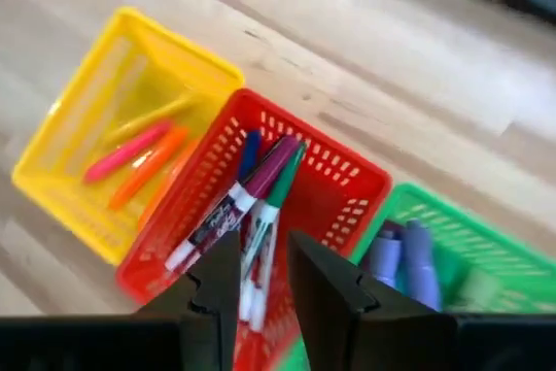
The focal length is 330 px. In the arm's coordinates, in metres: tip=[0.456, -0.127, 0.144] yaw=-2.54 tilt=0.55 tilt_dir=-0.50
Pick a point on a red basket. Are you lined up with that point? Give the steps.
Red basket: at (351, 206)
Where the gripper would land: (301, 233)
Error right in the picture ≈ 0.036 m
Error up in the picture ≈ 0.018 m
Picture right, in the arm's axes = (cos(yaw), sin(yaw)) = (cos(-2.54), sin(-2.54)) = (-0.824, -0.566)
Picture up, in the arm's axes = (-sin(yaw), cos(yaw)) = (0.566, -0.824)
Move = error right × picture right + error up × picture up = 0.036 × (-0.824, -0.566) + 0.018 × (0.566, -0.824) = (-0.019, -0.035) m
New position = tip + move = (0.456, -0.127) + (-0.019, -0.035) = (0.437, -0.162) m
Distance to move = √((-0.019)² + (-0.035)²) = 0.040 m
Lined up (within 0.02 m)? 0.040 ≥ 0.02, so no
